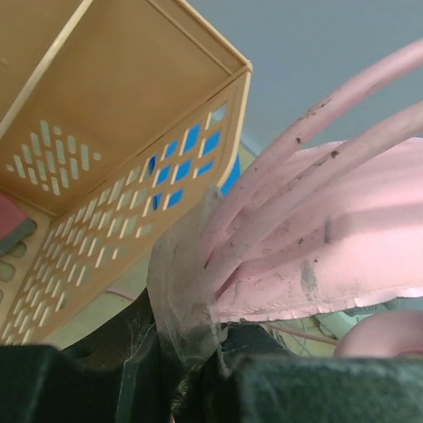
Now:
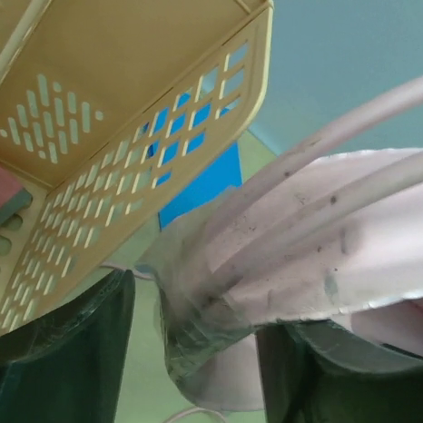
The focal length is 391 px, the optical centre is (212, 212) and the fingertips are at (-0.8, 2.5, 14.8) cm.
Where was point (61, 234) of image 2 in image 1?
[59, 266]
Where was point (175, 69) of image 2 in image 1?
[164, 120]
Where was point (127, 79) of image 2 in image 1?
[121, 126]
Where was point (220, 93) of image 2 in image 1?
[199, 152]
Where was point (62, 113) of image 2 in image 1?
[62, 152]
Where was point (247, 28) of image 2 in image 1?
[227, 89]
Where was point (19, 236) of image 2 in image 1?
[22, 263]
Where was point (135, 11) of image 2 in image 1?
[126, 71]
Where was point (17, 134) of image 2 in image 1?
[22, 169]
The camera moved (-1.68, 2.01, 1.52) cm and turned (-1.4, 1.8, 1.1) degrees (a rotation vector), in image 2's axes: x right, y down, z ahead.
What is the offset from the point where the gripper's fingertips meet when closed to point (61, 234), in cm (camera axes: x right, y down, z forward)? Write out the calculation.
Match in image 1: (59, 266)
Lens distortion: small
With the camera's turn undone = (59, 266) rotated by (1.4, -1.8, -1.1) degrees = (46, 260)
Disparity in y = 260 - 234 = 26 px
Pixels from centre = 260 - 212 = 48 px
Depth = (focal length * move down - pixels from centre * move ahead) / disparity = (391 * 2.01 - 48 * 1.52) / 26 = (785.91 - 72.96) / 26 = 712.95 / 26 = 27.4 cm
Right of the camera = (x - centre x) * depth / focal length = (61 - 212) * 27.4 / 391 = -10.6 cm
Down from the camera = (y - centre y) * depth / focal length = (234 - 212) * 27.4 / 391 = 1.5 cm
Offset = (right, down, depth) - fingertips = (-10.6, 1.5, 27.4) - (-0.8, 2.5, 14.8) = (-9.8, -1.0, 12.6) cm
Would the fingertips close on that exact spot? no
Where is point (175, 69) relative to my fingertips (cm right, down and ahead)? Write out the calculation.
Match in image 1: (164, 120)
Lens distortion: small
With the camera's turn undone = (164, 120) rotated by (1.4, -1.8, -1.1) degrees = (149, 110)
Disparity in y = 110 - 69 = 41 px
Pixels from centre = 110 - 212 = -102 px
Depth = (focal length * move down - pixels from centre * move ahead) / disparity = (391 * 2.01 - (-102) * 1.52) / 41 = (785.91 - (-155.04)) / 41 = 940.95 / 41 = 23.0 cm
Right of the camera = (x - centre x) * depth / focal length = (175 - 212) * 23.0 / 391 = -2.2 cm
Down from the camera = (y - centre y) * depth / focal length = (69 - 212) * 23.0 / 391 = -8.4 cm
Offset = (right, down, depth) - fingertips = (-2.2, -8.4, 23.0) - (-0.8, 2.5, 14.8) = (-1.4, -10.9, 8.2) cm
Would the fingertips close on that exact spot? no
